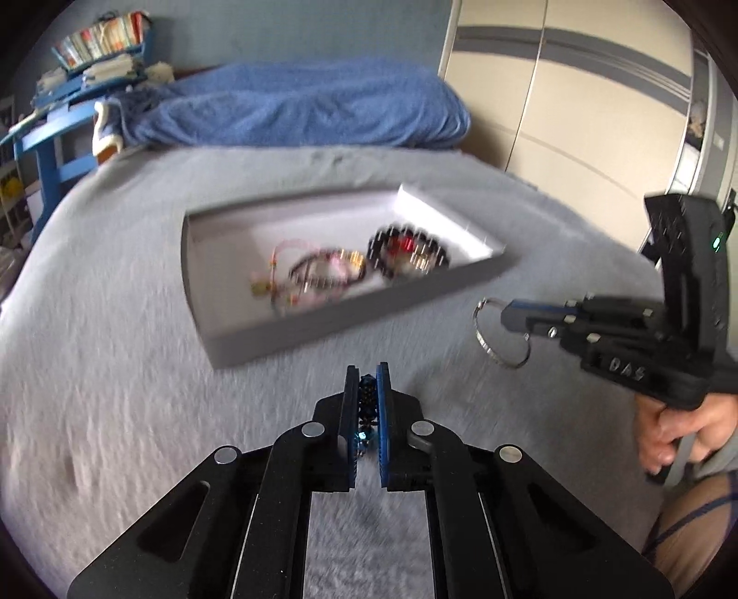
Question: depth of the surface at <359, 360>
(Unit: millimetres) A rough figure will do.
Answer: 187 millimetres.

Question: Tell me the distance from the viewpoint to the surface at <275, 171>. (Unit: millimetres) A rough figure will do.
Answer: 478 millimetres.

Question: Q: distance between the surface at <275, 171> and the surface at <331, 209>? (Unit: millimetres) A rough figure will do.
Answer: 229 millimetres.

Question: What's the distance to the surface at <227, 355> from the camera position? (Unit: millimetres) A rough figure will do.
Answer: 153 millimetres.

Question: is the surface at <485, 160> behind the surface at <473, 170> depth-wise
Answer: Yep.

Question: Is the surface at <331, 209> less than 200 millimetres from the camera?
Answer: Nope.

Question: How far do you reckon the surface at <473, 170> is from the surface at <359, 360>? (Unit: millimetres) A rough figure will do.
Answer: 819 millimetres.

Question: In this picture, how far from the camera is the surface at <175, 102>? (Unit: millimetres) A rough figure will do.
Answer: 581 millimetres.

